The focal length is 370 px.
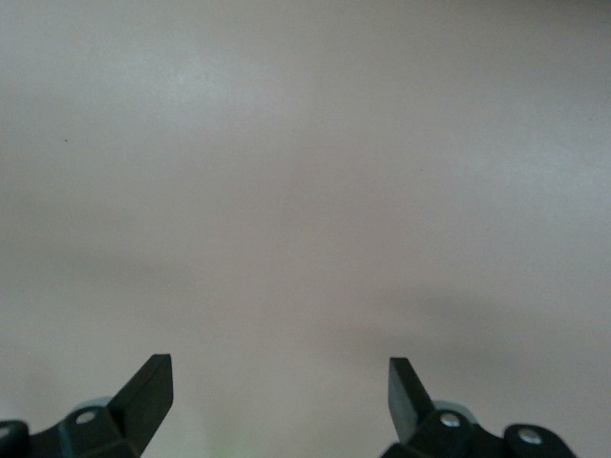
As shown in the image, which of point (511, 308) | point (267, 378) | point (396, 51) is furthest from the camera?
point (267, 378)

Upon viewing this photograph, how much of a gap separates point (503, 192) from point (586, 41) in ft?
0.719

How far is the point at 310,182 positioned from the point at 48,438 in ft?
1.494

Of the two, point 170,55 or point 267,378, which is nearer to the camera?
point 170,55

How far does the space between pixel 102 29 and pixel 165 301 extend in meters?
0.409

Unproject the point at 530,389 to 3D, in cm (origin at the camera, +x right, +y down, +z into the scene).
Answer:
(34.2, 24.5, 56.2)

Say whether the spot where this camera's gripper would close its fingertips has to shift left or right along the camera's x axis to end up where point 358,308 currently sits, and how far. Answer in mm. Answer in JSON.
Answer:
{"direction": "right", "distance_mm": 87}

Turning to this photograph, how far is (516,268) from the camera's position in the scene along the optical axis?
1.760 feet

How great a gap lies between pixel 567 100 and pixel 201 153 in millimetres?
514

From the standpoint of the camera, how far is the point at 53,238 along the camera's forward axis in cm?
57.2

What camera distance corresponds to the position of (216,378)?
1.944 feet

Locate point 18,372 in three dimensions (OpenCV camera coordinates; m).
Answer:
(-0.483, 0.238, 0.612)

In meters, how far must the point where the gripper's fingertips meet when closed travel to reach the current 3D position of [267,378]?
0.461

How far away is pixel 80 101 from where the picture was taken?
537mm

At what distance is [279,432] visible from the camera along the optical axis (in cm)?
60.1

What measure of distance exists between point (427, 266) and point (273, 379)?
298 millimetres

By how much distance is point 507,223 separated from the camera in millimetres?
527

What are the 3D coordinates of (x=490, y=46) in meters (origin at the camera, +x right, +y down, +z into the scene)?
(0.246, -0.249, 0.493)

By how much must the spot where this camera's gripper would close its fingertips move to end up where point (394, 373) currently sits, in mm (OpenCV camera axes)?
(44, -6, -24)

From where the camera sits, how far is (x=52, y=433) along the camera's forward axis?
0.106m

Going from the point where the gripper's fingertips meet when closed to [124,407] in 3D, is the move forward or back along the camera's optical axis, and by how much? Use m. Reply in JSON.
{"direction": "back", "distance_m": 0.050}

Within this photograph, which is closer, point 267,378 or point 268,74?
point 268,74

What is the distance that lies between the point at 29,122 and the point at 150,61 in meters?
0.209

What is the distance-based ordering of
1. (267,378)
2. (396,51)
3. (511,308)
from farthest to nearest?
(267,378) > (511,308) > (396,51)

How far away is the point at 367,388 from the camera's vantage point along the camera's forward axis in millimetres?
579

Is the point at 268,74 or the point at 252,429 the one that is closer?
the point at 268,74

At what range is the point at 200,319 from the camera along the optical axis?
0.578 metres
